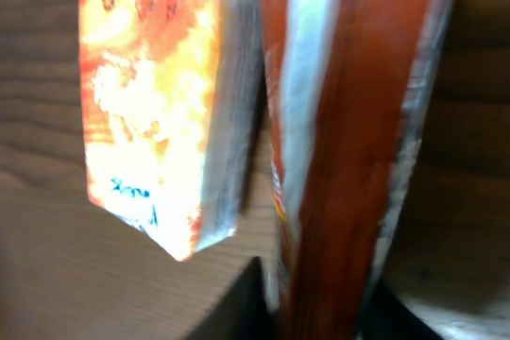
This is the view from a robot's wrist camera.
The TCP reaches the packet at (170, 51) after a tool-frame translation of 29 mm to the left, 67 mm up and 2 mm forward.
